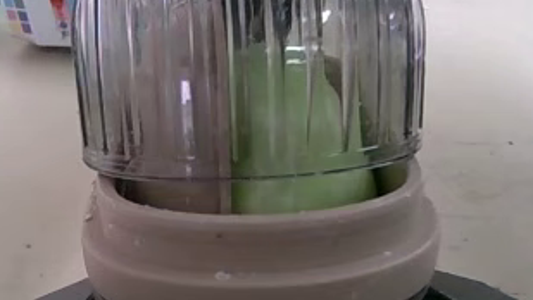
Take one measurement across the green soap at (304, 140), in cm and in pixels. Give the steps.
Real span: about 1.5 cm
Edge pixels: (304, 61), (304, 209)
Apparent span = 209 - 61 = 148 px
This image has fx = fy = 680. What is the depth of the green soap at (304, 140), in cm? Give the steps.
Depth = focal length * real span / apparent span = 680 * 1.5 / 148 = 6.9 cm
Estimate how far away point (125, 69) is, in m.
0.07
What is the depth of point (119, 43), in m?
0.07
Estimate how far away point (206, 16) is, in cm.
6.7
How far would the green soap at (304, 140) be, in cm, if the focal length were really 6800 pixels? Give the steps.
Depth = focal length * real span / apparent span = 6800 * 1.5 / 148 = 68.9 cm
